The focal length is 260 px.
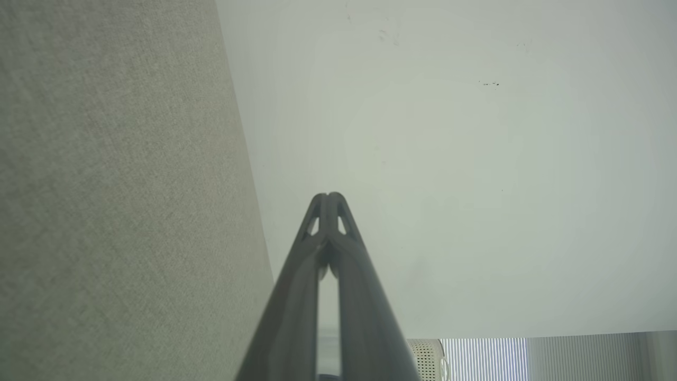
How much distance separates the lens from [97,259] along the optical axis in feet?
0.469

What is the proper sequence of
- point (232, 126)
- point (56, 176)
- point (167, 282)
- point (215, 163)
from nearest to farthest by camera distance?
point (56, 176), point (167, 282), point (215, 163), point (232, 126)

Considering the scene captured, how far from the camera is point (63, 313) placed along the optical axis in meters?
0.125

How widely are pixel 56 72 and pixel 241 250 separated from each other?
0.885ft

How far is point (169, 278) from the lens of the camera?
203 millimetres

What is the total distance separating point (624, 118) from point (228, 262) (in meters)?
0.770

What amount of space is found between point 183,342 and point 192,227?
0.326 feet

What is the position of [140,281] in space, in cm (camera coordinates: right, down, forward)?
(-13.6, 6.9, 17.5)

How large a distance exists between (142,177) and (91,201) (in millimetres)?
39

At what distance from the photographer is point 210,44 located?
0.876 feet

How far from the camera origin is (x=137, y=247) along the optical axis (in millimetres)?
171

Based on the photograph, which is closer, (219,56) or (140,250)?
(140,250)

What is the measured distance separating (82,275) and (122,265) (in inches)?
1.02

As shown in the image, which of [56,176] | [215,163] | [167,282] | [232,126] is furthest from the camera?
[232,126]

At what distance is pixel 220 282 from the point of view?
285 millimetres

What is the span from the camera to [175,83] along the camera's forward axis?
0.686ft

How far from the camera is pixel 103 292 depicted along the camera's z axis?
147mm

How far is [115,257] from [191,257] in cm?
8.0

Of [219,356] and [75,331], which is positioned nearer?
[75,331]

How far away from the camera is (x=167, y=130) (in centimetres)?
19.9

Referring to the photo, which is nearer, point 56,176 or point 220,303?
point 56,176

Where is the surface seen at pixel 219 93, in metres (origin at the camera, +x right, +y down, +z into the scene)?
(-0.131, -0.099, 0.285)

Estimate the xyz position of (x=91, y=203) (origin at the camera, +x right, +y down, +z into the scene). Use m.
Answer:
(-0.137, 0.012, 0.139)
